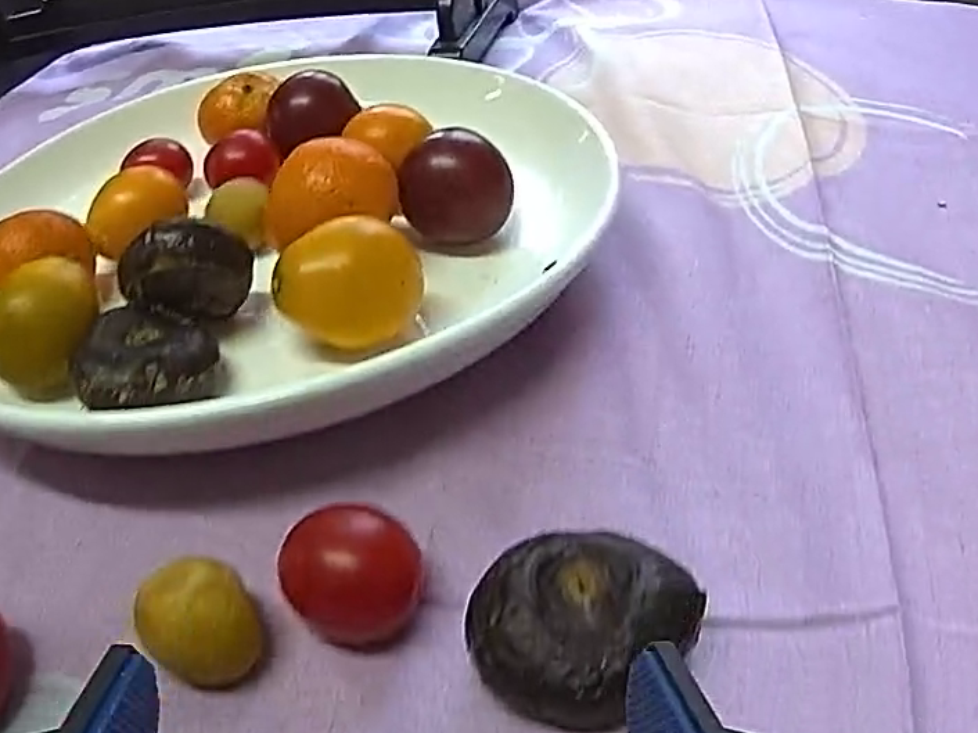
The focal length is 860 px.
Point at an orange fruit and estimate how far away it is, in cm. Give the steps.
Location: (324, 180)
Edges: (268, 201), (393, 169)
Size in pixels = √((393 − 268)² + (201 − 169)²) = 129 px
Actual size ≈ 4.0 cm
Depth = focal length × actual size ÷ size in pixels = 860 × 4.0 ÷ 129 = 26.7 cm
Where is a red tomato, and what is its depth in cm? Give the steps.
Location: (348, 568)
Edges: (300, 520), (405, 625)
Size in pixels = √((405 − 300)² + (625 − 520)²) = 148 px
Actual size ≈ 3.1 cm
Depth = focal length × actual size ÷ size in pixels = 860 × 3.1 ÷ 148 = 18.0 cm
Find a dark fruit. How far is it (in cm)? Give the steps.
Location: (564, 611)
Edges: (506, 703), (644, 545)
Size in pixels = √((644 − 506)² + (703 − 545)²) = 210 px
Actual size ≈ 4.2 cm
Depth = focal length × actual size ÷ size in pixels = 860 × 4.2 ÷ 210 = 17.2 cm
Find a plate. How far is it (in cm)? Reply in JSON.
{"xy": [448, 342], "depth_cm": 19.9}
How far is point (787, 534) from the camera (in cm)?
18.7
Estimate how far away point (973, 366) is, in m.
0.211
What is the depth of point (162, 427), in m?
0.191
